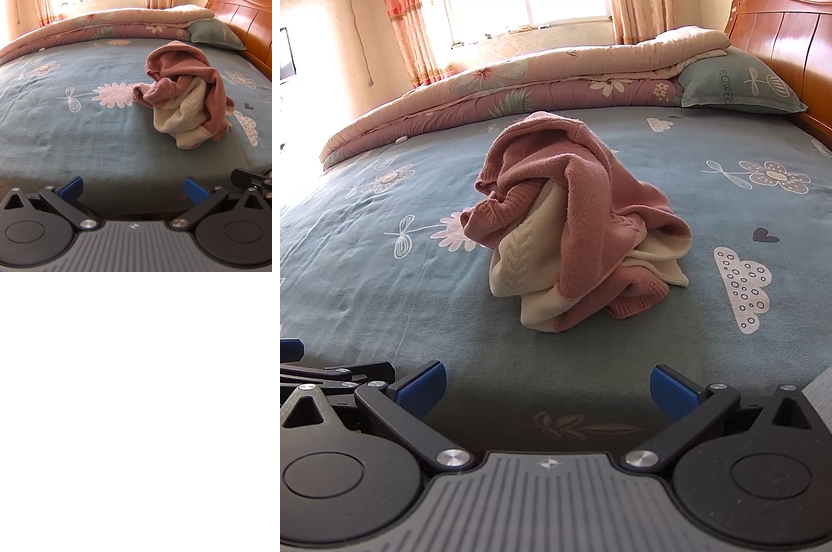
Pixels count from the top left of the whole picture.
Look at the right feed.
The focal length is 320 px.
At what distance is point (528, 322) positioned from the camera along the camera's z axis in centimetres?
30.9

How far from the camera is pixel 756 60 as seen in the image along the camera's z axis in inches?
29.75

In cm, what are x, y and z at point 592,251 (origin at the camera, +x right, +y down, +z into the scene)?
(2.9, -2.0, 25.4)

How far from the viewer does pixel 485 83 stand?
1.00 m

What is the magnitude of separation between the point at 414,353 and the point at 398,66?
9.672 feet

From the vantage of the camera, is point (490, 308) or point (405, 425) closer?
point (405, 425)

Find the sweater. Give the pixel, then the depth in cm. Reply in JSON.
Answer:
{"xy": [575, 220], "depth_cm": 25.0}

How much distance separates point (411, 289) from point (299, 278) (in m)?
0.33

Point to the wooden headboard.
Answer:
(825,71)

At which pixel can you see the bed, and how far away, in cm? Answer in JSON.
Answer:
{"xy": [358, 306], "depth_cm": 39.6}

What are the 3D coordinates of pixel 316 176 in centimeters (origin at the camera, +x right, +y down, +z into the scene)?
(-114.2, -49.7, 116.6)

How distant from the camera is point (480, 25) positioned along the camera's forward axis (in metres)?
2.06

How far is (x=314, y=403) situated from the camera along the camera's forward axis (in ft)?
0.21

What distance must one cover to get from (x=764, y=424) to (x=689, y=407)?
37 mm

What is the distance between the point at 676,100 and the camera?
0.91m

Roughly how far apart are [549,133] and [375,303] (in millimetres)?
319

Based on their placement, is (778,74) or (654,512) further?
(778,74)

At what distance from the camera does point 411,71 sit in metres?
2.17

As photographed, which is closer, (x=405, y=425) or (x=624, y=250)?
(x=405, y=425)

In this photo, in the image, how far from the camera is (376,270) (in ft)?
1.47
